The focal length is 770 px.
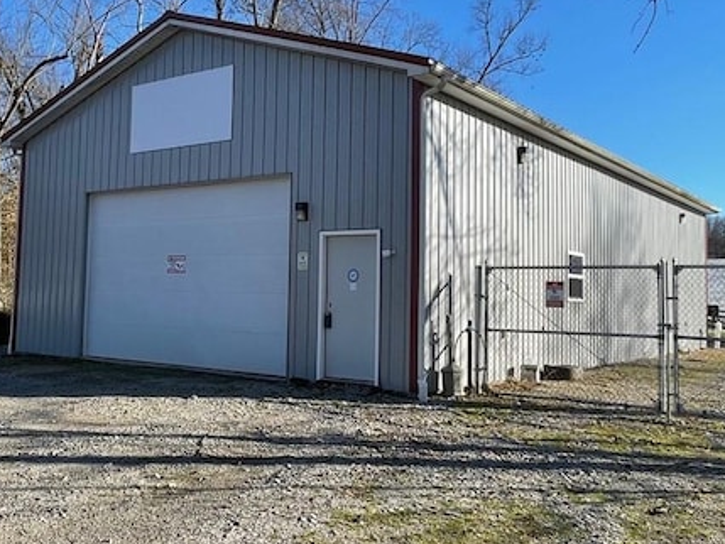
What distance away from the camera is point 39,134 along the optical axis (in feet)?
46.0

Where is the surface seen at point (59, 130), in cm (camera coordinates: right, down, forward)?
(-554, -258, 1370)

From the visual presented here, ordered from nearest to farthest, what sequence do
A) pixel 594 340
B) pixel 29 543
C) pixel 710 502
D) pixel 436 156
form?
pixel 29 543, pixel 710 502, pixel 436 156, pixel 594 340

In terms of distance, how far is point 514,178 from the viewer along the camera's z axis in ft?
39.0

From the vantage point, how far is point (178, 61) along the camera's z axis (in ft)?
39.9

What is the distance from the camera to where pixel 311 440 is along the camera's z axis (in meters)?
7.10

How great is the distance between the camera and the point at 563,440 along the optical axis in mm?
7417

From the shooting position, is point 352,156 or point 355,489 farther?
point 352,156

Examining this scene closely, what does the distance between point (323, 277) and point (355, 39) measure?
18735 mm

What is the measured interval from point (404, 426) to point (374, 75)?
4.63 meters

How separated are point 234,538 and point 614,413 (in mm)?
5742

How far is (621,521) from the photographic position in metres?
4.99

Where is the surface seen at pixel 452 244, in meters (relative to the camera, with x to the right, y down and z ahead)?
(1.16, -0.37, 10.20)

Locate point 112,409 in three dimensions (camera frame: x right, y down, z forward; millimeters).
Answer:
(-2769, 1524, 8485)

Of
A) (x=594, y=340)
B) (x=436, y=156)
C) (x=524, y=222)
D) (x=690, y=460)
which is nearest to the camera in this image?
(x=690, y=460)

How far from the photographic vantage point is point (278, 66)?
10.9m

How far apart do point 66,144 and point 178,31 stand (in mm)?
3204

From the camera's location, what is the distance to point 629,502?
542 centimetres

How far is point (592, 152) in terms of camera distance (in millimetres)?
14165

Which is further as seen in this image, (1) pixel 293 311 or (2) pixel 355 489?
(1) pixel 293 311

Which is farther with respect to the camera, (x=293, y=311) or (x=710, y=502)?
(x=293, y=311)

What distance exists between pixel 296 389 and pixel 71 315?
541 centimetres

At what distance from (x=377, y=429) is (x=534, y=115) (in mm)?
6106
